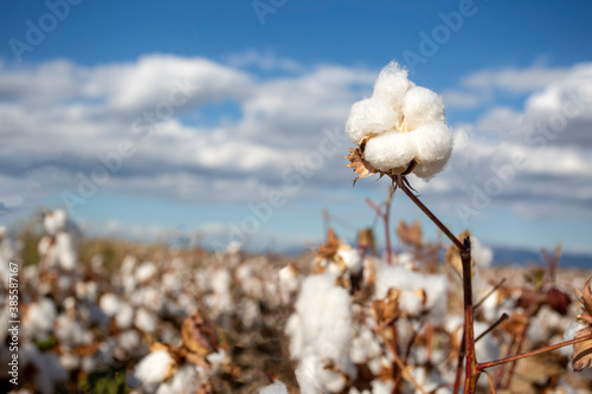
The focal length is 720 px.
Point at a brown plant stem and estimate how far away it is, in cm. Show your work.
Position in the image: (426, 211)
Opposite edges: (396, 178), (463, 250)
Apparent span = √((463 - 396)² + (250 - 178)²) = 98 px
Physical span ≈ 6.4 cm
Distance = focal length × physical span / apparent span = 720 × 6.4 / 98 = 47.0 cm
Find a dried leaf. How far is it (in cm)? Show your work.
Position in the image: (198, 335)
Opposite edges: (187, 317), (207, 354)
Apparent span = √((207 - 187)² + (354 - 317)²) = 42 px
Physical span ≈ 4.3 cm
Distance = focal length × physical span / apparent span = 720 × 4.3 / 42 = 73.7 cm
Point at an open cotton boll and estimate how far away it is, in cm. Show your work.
Position in the image: (414, 284)
Opposite edges: (377, 271), (446, 302)
Apparent span = √((446 - 377)² + (302 - 271)²) = 76 px
Physical span ≈ 8.7 cm
Distance = focal length × physical span / apparent span = 720 × 8.7 / 76 = 82.4 cm
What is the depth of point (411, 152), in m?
0.463
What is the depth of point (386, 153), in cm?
45.7
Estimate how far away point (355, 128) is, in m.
0.478
